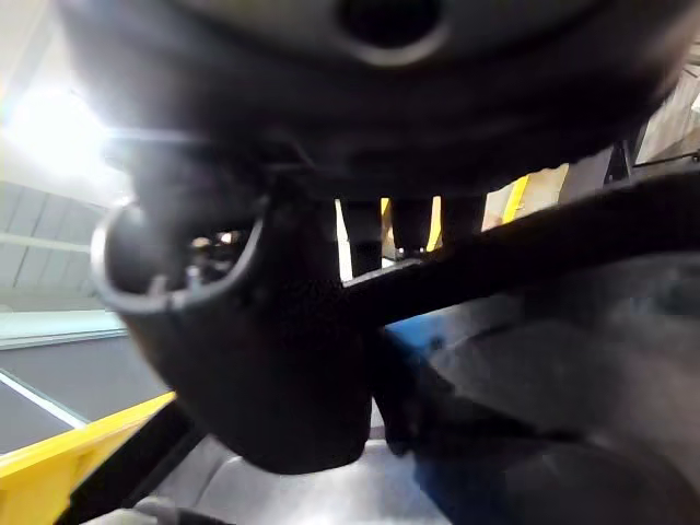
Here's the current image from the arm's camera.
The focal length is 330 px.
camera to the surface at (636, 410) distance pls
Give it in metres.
0.080 metres

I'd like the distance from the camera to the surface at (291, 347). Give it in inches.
2.4 inches

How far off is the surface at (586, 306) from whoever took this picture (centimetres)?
8.3 centimetres

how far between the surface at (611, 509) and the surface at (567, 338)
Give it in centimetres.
4.0 centimetres

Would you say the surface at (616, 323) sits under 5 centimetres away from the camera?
nope

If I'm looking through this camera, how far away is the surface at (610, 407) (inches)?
3.3 inches

